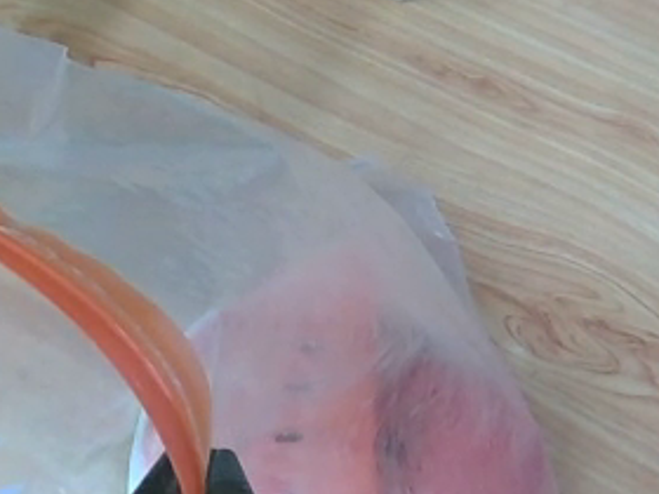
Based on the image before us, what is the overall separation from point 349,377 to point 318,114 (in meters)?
0.119

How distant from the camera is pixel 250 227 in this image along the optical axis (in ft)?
1.203

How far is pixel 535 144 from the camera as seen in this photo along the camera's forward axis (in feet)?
1.277

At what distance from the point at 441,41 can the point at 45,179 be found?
0.577 ft

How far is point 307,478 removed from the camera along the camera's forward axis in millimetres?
321

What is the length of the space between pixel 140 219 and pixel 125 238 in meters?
0.010

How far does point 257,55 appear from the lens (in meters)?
0.403

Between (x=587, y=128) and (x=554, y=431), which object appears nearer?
(x=554, y=431)

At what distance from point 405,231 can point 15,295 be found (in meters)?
0.163

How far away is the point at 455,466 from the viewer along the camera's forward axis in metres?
0.336

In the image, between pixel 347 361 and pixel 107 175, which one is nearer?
pixel 347 361

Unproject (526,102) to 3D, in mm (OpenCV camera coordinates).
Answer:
(80, -58, 395)

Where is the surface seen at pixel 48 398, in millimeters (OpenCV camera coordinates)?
(-115, 62, 361)

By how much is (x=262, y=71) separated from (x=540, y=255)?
13.9 centimetres

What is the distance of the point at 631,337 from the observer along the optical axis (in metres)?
0.366

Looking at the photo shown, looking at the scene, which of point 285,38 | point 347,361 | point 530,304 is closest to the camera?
point 347,361

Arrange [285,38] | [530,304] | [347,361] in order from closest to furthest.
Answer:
[347,361]
[530,304]
[285,38]

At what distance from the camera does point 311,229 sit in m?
0.368

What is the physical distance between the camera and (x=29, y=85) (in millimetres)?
394

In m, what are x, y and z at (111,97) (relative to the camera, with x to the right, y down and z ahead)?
(-0.094, -0.064, 0.394)

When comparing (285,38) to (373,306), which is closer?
(373,306)

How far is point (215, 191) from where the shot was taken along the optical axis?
1.232 feet
